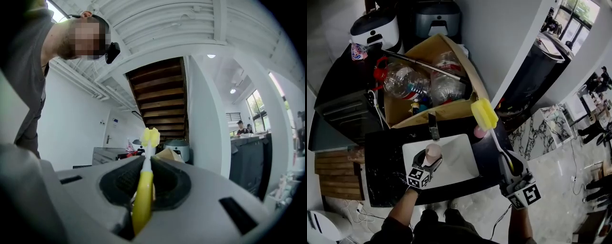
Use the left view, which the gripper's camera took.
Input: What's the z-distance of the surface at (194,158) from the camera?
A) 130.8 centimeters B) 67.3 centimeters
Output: A
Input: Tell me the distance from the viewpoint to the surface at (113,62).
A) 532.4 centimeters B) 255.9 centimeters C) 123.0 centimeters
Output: C
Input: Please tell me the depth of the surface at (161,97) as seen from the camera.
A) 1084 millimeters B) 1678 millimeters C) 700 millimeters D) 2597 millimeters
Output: B
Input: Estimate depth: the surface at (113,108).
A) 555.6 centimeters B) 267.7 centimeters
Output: B
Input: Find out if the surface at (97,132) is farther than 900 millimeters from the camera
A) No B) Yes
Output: B
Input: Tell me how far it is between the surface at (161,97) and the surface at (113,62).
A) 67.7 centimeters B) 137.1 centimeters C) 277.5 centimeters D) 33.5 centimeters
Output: B
